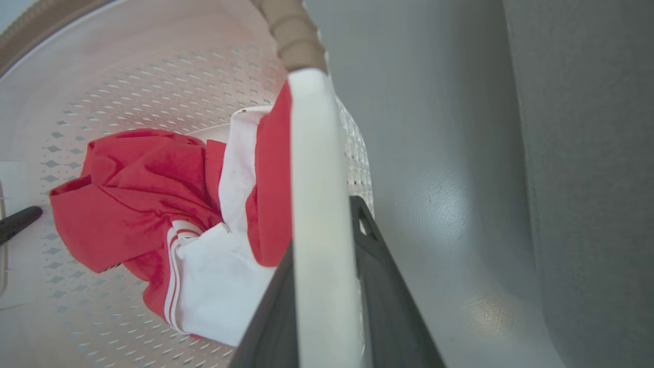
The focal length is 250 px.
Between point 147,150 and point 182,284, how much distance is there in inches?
4.16

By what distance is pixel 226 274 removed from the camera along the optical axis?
0.536 feet

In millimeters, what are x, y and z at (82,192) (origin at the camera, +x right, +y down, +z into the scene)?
(-178, 7, 175)

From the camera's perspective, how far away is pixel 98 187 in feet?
0.579

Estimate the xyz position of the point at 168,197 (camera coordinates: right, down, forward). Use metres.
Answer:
(-0.116, 0.011, 0.182)

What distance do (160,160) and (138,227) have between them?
2.00 inches

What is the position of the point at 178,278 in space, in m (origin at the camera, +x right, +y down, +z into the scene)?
(-0.103, 0.067, 0.171)

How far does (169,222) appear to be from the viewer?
179mm

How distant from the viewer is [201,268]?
0.167 meters

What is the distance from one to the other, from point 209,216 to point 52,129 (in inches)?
5.02

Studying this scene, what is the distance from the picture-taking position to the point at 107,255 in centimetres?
17.6

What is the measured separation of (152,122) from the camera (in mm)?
203

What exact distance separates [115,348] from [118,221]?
10.6cm

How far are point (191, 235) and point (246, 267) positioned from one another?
0.165ft

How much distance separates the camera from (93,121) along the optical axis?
0.184 m

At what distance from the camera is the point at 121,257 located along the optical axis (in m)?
0.176

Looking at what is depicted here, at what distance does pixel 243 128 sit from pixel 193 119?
57mm

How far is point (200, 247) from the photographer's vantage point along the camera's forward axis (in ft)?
0.544
